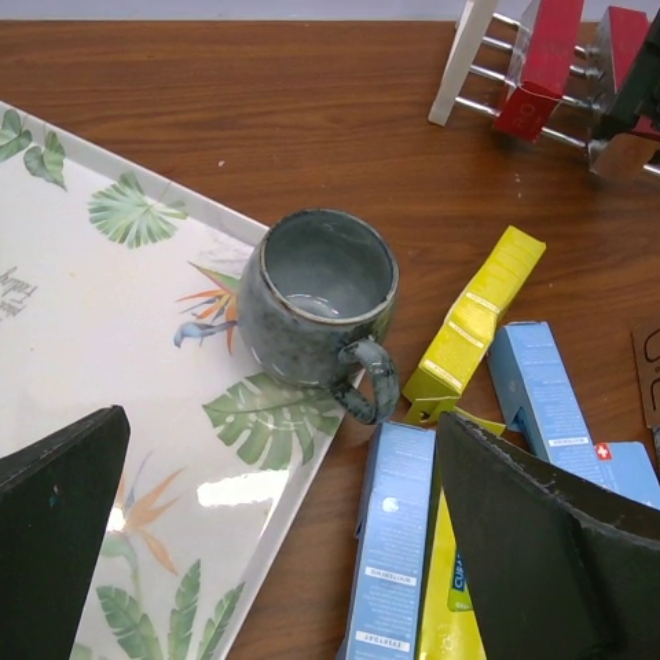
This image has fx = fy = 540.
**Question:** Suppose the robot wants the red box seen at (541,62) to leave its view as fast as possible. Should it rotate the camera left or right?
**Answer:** left

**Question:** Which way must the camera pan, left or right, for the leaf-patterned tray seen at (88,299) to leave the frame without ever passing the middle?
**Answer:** right

